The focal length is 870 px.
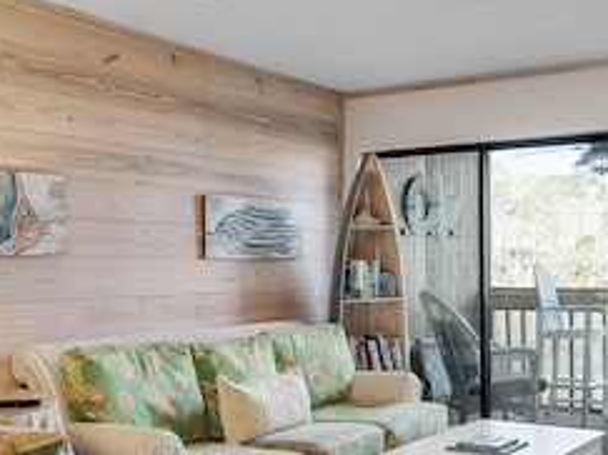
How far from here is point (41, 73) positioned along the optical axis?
408cm

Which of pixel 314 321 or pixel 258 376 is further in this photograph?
pixel 314 321

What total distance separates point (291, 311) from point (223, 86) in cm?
138

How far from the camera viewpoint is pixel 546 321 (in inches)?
207

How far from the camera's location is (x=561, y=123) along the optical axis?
5.06 meters

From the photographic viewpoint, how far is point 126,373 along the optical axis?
3780 mm

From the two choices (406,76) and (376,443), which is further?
(406,76)

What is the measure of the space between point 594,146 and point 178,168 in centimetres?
236

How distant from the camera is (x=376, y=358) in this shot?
5.30 meters

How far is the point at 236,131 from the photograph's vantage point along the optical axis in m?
5.06

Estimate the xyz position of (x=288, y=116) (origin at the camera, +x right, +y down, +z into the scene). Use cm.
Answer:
(-7, -66, 548)

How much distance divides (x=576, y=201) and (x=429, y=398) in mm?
1549

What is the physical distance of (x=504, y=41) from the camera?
14.9ft

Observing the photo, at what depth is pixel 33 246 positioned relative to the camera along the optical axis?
393 centimetres

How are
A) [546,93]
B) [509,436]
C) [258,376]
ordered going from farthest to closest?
[546,93], [258,376], [509,436]

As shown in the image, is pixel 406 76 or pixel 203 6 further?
pixel 406 76

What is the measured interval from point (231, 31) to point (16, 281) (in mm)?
1587

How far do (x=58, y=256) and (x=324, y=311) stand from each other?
2067 mm

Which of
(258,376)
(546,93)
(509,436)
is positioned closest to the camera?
(509,436)

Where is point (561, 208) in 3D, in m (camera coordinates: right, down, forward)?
(1.56, -0.11, 5.16)

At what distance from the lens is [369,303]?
5528 millimetres

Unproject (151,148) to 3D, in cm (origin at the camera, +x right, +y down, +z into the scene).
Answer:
(-74, -38, 455)

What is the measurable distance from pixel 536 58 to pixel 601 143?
2.06ft
